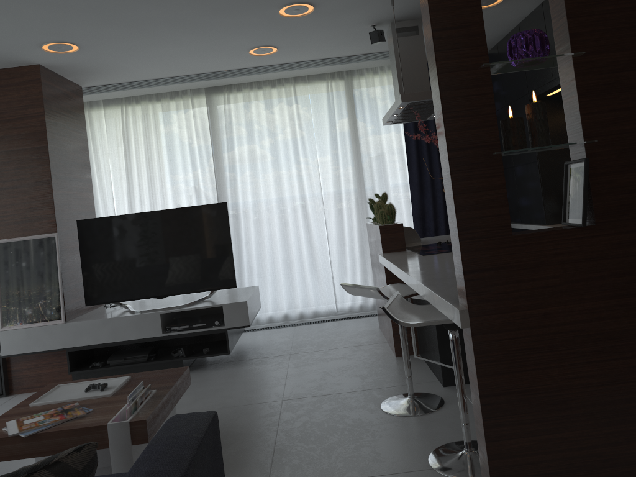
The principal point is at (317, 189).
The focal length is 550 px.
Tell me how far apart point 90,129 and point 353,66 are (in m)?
2.85

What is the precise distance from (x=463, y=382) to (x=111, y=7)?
2.96 metres

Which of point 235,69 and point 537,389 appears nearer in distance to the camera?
point 537,389

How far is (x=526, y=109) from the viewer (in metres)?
1.85

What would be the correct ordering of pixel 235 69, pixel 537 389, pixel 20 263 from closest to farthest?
pixel 537 389 → pixel 20 263 → pixel 235 69

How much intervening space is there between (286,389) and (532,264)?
227cm

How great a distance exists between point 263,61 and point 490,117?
11.7 feet

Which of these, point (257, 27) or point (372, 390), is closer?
point (372, 390)

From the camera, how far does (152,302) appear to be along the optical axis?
4810 millimetres

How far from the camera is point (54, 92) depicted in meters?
4.57

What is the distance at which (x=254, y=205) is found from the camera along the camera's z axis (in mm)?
5775

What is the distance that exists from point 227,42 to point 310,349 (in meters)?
2.59

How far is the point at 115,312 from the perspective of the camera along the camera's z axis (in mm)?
4509

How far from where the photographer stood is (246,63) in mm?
5054

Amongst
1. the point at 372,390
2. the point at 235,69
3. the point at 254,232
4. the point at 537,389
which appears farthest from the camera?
the point at 254,232

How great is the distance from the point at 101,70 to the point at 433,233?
11.7 ft

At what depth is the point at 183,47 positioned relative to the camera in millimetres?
4378

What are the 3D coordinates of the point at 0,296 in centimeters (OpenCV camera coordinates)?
(-246, 83, 425)

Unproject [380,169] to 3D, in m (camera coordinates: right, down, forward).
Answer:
(0.66, -0.21, 5.78)

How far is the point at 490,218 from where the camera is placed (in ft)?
5.88

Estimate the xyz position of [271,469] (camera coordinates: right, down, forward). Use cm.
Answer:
(-21, 127, 248)

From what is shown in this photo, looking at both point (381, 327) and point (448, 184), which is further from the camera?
point (381, 327)

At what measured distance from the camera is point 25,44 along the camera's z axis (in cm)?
389
